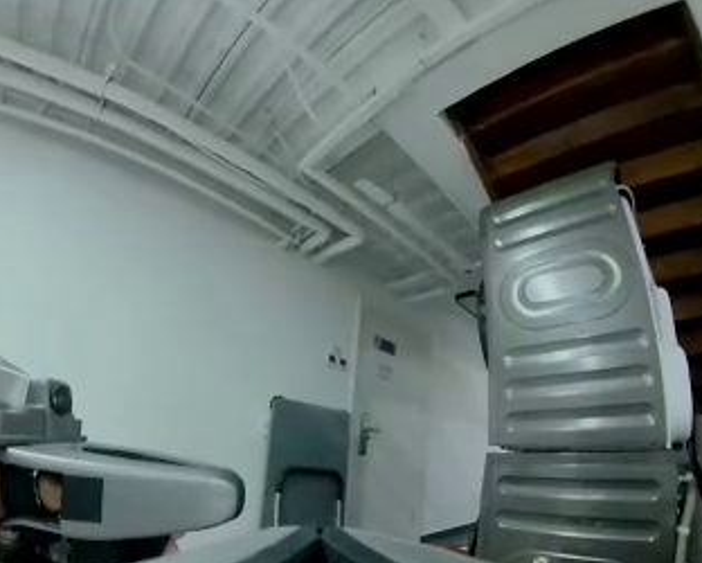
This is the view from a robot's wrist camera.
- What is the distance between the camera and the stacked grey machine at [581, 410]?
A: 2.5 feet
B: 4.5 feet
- A
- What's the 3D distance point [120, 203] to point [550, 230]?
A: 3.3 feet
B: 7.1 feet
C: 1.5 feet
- B
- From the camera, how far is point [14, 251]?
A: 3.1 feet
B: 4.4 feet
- B
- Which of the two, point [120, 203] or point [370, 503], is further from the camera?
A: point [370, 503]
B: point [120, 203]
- A
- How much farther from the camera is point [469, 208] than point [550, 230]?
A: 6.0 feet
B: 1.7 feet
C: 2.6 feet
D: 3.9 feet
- D
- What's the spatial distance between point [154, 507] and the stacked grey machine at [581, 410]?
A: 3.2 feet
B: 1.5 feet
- A
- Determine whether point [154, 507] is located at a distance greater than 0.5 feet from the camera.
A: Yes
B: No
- B
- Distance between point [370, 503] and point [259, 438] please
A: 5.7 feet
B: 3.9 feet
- B
